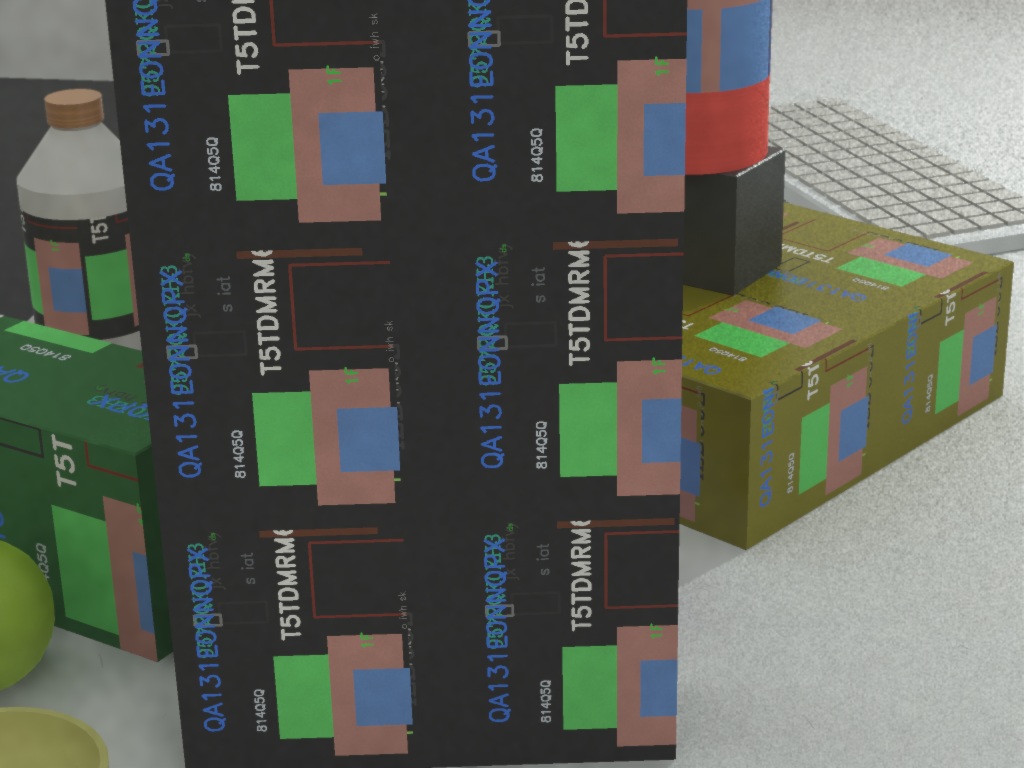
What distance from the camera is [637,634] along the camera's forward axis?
2.424 feet

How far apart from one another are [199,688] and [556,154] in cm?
24.1

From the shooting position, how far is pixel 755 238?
991mm

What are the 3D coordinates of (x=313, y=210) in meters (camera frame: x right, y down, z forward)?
(-0.066, -0.057, 0.669)

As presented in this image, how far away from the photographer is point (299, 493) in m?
0.711

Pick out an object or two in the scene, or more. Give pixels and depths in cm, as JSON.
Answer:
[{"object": "keyboard", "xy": [890, 178], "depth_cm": 132.5}]

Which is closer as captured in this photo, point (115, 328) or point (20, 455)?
point (20, 455)

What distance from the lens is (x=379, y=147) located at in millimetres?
660

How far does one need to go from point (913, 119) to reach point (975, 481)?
593mm

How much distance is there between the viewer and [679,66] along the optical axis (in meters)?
0.652

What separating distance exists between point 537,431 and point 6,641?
23.6cm

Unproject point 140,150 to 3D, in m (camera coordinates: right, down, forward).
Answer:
(-0.121, -0.076, 0.659)

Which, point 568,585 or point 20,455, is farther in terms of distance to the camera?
point 20,455

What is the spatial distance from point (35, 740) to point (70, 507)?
10.7cm

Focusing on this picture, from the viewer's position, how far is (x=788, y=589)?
877 millimetres

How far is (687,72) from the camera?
37.09 inches

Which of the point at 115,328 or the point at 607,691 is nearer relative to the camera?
the point at 607,691

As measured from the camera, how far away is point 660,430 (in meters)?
0.705
